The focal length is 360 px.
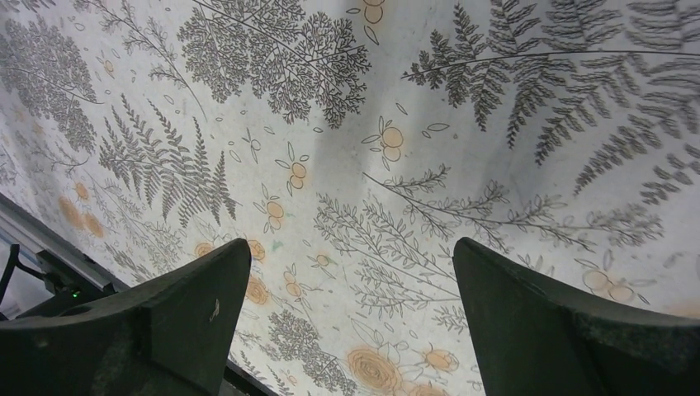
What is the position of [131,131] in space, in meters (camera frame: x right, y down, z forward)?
(-0.164, -0.052, 0.262)

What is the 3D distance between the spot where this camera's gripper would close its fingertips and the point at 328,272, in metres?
0.079

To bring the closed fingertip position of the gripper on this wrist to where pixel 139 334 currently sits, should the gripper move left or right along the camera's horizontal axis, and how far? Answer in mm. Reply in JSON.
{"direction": "left", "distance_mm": 44}

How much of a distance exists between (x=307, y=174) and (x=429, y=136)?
74mm

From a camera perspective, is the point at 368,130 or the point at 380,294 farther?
the point at 380,294

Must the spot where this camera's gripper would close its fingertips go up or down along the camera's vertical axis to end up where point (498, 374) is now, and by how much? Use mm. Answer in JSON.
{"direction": "down", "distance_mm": 32}

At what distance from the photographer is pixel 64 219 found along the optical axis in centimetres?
39.3

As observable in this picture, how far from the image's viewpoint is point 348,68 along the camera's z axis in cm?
16.1

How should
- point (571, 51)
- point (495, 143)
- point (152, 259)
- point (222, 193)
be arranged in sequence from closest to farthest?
point (571, 51)
point (495, 143)
point (222, 193)
point (152, 259)

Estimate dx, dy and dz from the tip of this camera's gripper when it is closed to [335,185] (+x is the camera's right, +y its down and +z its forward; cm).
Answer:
(-0.9, -2.7, 4.3)

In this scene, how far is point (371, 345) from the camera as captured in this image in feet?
0.760

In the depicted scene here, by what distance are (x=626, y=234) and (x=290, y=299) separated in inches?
7.81

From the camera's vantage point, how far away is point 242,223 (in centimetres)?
24.4

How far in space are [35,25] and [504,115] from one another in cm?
33.8

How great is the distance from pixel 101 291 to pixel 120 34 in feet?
1.095

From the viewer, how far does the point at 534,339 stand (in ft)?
0.271

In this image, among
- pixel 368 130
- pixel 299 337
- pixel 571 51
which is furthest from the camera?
pixel 299 337

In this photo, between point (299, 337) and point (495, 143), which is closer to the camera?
point (495, 143)

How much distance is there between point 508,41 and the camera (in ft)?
0.420

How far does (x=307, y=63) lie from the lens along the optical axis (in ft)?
0.559

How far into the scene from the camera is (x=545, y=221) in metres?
0.148

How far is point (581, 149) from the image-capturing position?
0.131 m

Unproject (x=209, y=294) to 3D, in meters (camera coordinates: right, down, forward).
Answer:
(-0.044, 0.028, 0.108)

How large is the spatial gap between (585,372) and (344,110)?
0.454 feet

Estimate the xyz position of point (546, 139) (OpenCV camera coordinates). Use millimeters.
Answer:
(73, -24, 135)

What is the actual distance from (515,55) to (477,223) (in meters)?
0.071

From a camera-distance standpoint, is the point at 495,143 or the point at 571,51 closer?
the point at 571,51
